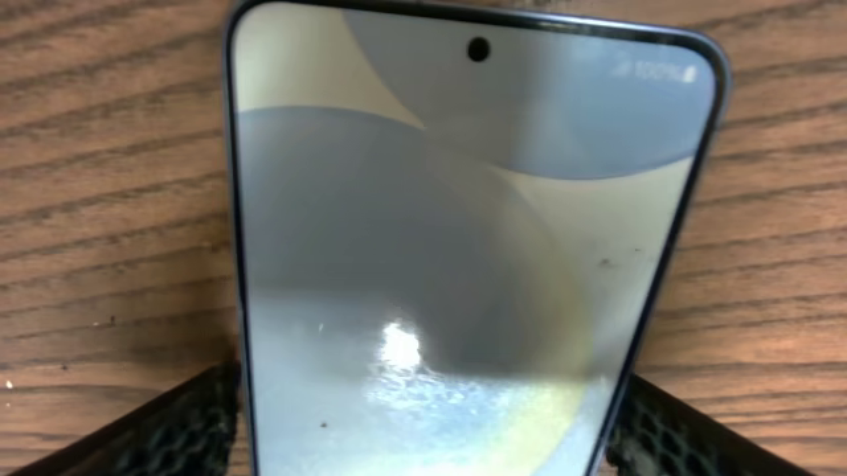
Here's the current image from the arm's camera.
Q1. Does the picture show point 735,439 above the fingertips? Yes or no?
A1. no

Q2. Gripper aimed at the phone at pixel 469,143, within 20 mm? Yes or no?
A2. no

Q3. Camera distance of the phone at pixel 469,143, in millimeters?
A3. 71

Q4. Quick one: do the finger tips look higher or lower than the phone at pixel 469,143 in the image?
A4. lower

